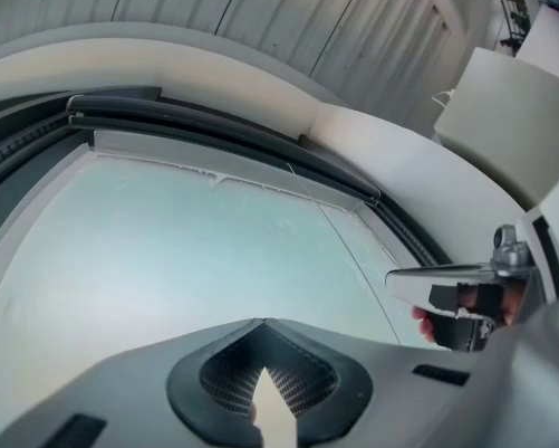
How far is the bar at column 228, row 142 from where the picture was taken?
That's 11.0 inches.
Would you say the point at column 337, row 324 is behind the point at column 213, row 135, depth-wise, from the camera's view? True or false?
False.
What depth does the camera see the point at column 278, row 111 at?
It's about 36.6 inches away.
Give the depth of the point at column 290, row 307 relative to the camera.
Approximately 6.8 inches.
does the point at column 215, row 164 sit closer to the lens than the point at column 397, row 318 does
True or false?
False.
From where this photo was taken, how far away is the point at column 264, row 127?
The depth is 37.9 inches.
